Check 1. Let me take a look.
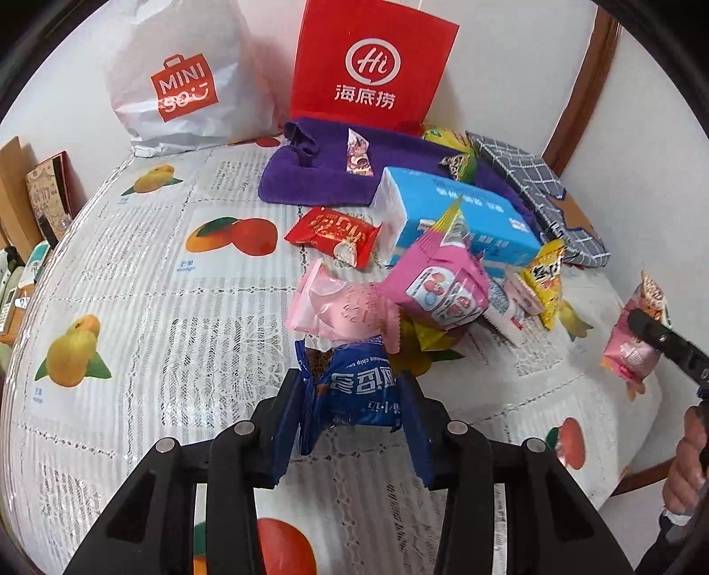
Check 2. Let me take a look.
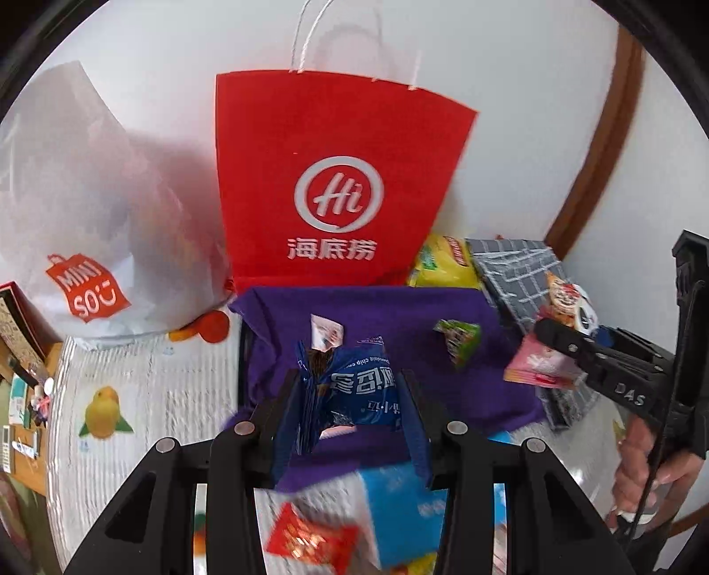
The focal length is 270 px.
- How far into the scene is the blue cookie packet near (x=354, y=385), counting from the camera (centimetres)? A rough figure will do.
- 11 centimetres
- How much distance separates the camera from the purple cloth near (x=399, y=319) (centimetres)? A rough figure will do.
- 35 centimetres
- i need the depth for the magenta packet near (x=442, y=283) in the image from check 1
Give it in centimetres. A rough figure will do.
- 15 centimetres
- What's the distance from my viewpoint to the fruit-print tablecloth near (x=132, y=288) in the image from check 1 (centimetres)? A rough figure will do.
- 17 centimetres
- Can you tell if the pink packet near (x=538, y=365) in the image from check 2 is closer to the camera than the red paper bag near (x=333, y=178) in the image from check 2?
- yes
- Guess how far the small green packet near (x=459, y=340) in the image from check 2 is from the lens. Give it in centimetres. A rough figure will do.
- 30 centimetres
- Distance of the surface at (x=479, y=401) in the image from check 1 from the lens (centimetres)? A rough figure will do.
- 17 centimetres
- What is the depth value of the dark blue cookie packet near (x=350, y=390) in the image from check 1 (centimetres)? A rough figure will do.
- 11 centimetres
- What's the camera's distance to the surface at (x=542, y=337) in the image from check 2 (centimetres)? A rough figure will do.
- 16 centimetres
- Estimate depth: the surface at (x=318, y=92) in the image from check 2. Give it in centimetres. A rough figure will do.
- 16 centimetres
